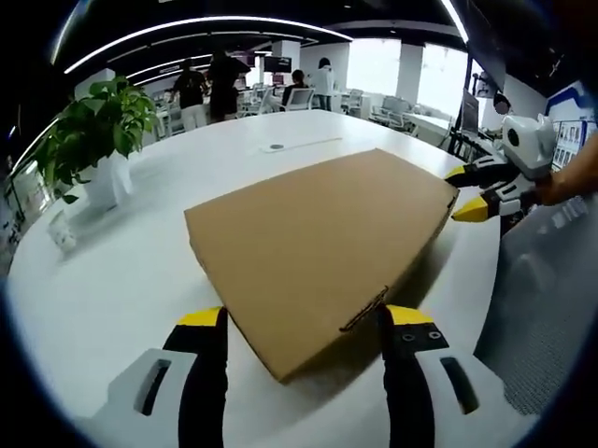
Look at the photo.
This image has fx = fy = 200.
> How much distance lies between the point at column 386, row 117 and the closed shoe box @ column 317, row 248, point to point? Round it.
Approx. 4.5 m
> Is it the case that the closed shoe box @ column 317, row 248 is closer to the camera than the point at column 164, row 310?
Yes
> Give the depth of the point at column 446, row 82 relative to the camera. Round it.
Approx. 2.8 m
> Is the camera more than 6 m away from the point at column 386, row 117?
No
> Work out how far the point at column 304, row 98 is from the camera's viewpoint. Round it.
Approx. 2.8 m
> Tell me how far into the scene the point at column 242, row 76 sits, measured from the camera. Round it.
Approx. 2.6 m
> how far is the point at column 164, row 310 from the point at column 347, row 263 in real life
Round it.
Approx. 0.2 m
